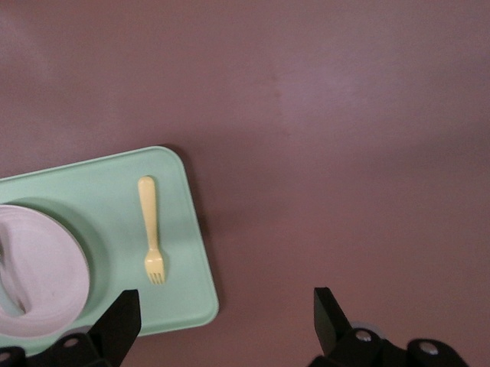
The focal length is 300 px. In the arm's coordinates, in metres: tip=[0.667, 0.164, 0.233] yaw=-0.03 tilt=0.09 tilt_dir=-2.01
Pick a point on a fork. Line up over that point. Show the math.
Fork: pixel (154, 260)
Spot straight below the gripper: (243, 193)
Offset right in the image ≈ -0.125 m
Offset up in the image ≈ -0.094 m
Image right, in the arm's axes = (cos(yaw), sin(yaw)) = (cos(-0.03), sin(-0.03)) = (1.000, -0.030)
Image up, in the arm's axes = (-sin(yaw), cos(yaw)) = (0.030, 1.000)
Move = offset right × image right + offset up × image up = -0.125 × (1.000, -0.030) + (-0.094) × (0.030, 1.000) = (-0.128, -0.090) m
Target = tip + move = (0.667, 0.164) + (-0.128, -0.090) = (0.539, 0.074) m
Distance to move = √((-0.128)² + (-0.090)²) = 0.156 m
Lined up before moving (within 0.02 m)? 0.156 ≥ 0.02, so no
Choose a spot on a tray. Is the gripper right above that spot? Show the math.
Tray: pixel (90, 196)
Spot straight below the gripper: (243, 193)
Offset right in the image ≈ -0.206 m
Offset up in the image ≈ -0.003 m
Image right, in the arm's axes = (cos(yaw), sin(yaw)) = (cos(-0.03), sin(-0.03)) = (1.000, -0.030)
Image up, in the arm's axes = (-sin(yaw), cos(yaw)) = (0.030, 1.000)
Move = offset right × image right + offset up × image up = -0.206 × (1.000, -0.030) + (-0.003) × (0.030, 1.000) = (-0.206, 0.003) m
Target = tip + move = (0.667, 0.164) + (-0.206, 0.003) = (0.461, 0.167) m
Distance to move = √((-0.206)² + 0.003²) = 0.206 m
Lined up (within 0.02 m)? 0.206 ≥ 0.02, so no
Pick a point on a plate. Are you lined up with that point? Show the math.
Plate: pixel (44, 277)
Spot straight below the gripper: (243, 193)
Offset right in the image ≈ -0.285 m
Offset up in the image ≈ -0.120 m
Image right, in the arm's axes = (cos(yaw), sin(yaw)) = (cos(-0.03), sin(-0.03)) = (1.000, -0.030)
Image up, in the arm's axes = (-sin(yaw), cos(yaw)) = (0.030, 1.000)
Move = offset right × image right + offset up × image up = -0.285 × (1.000, -0.030) + (-0.120) × (0.030, 1.000) = (-0.289, -0.111) m
Target = tip + move = (0.667, 0.164) + (-0.289, -0.111) = (0.378, 0.053) m
Distance to move = √((-0.289)² + (-0.111)²) = 0.310 m
Lined up (within 0.02 m)? 0.310 ≥ 0.02, so no
